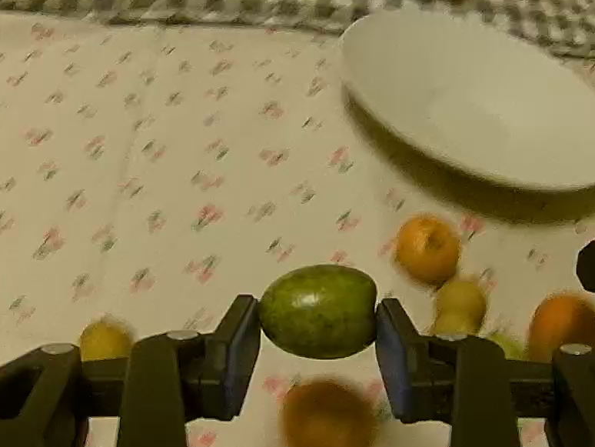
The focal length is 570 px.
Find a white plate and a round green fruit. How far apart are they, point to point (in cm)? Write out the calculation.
White plate: at (477, 98), depth ≈ 43.5 cm
Round green fruit: at (315, 312), depth ≈ 14.3 cm
Offset in the image plane ≈ 15.8 cm
Depth offset = 43.5 - 14.3 = 29.2 cm
Distance = √(offset in the image plane² + depth offset²) = √(15.8² + 29.2²) = 33.2 cm
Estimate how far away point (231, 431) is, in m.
0.220
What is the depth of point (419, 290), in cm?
29.0
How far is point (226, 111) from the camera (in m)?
0.384
